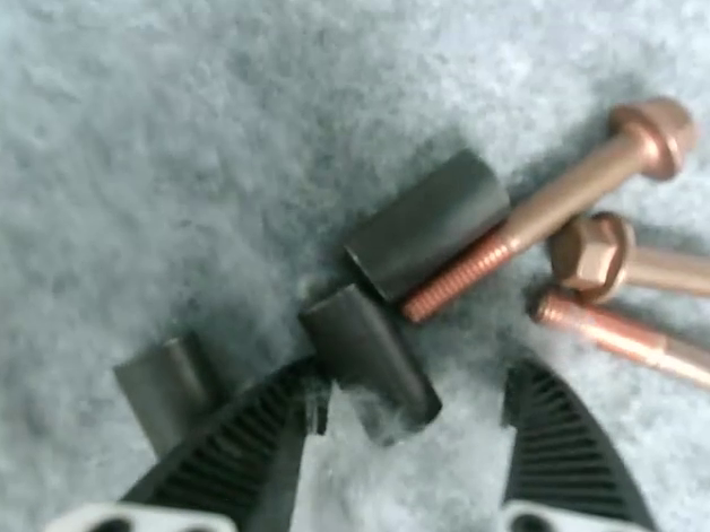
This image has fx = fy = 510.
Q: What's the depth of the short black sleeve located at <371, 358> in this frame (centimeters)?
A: Close to 11.8 cm.
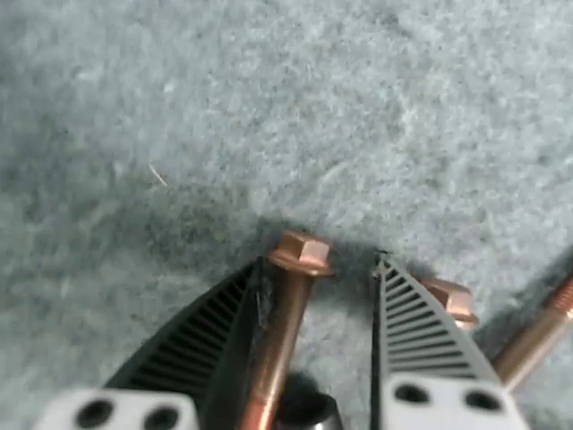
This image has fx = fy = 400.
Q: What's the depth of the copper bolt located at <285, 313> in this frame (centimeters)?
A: Close to 10.6 cm.
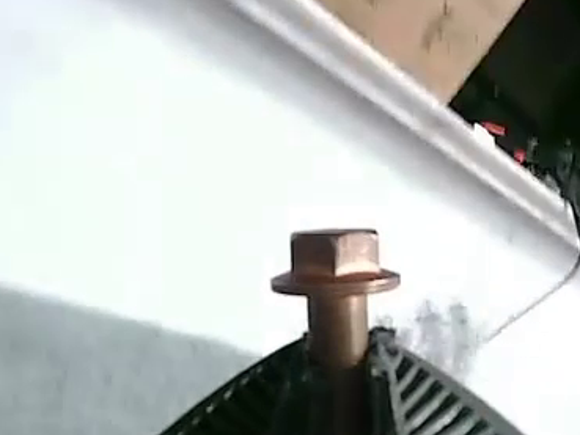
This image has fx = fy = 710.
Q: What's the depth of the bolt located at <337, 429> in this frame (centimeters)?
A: Close to 12.4 cm.
